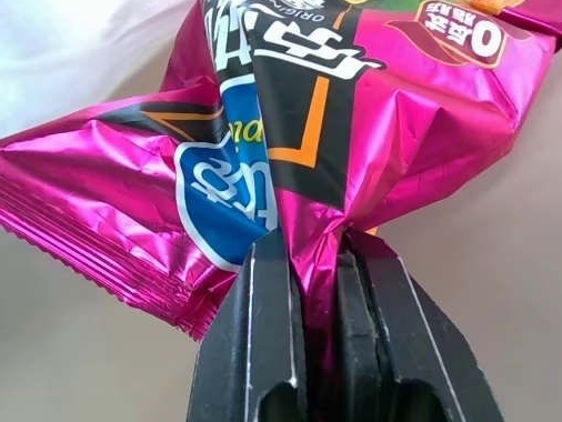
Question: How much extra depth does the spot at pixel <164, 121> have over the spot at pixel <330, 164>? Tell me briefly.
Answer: By about 0.028 meters.

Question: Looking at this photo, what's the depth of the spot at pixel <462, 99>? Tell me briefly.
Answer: I'd estimate 0.098 meters.

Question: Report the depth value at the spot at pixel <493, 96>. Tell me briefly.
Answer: 0.103 meters.

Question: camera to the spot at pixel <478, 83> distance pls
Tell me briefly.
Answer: About 0.103 meters.

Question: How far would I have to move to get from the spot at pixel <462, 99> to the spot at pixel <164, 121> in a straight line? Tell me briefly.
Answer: Best guess: 0.072 meters.

